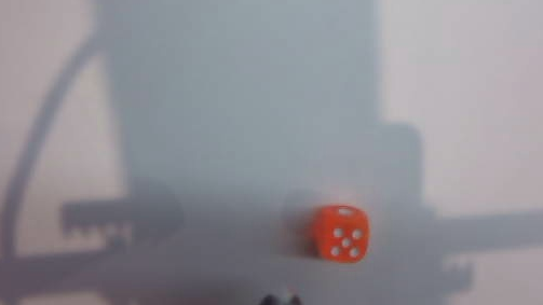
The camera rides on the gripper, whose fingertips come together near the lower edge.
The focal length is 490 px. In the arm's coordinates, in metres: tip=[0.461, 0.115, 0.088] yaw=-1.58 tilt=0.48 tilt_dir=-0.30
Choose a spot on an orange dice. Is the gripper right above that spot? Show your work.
Orange dice: at (341, 225)
Spot straight below the gripper: (275, 226)
Gap right in the picture ≈ 0.017 m
Gap up in the picture ≈ 0.003 m
Picture right, in the arm's axes = (cos(yaw), sin(yaw)) = (cos(-1.58), sin(-1.58)) = (-0.009, -1.000)
Picture up, in the arm's axes = (-sin(yaw), cos(yaw)) = (1.000, -0.009)
Move = gap right × picture right + gap up × picture up = 0.017 × (-0.009, -1.000) + 0.003 × (1.000, -0.009) = (0.003, -0.017) m
New position = tip + move = (0.461, 0.115) + (0.003, -0.017) = (0.464, 0.098) m
Distance to move = √(0.003² + (-0.017)²) = 0.017 m
Lined up (within 0.02 m)? 0.017 < 0.02, so yes
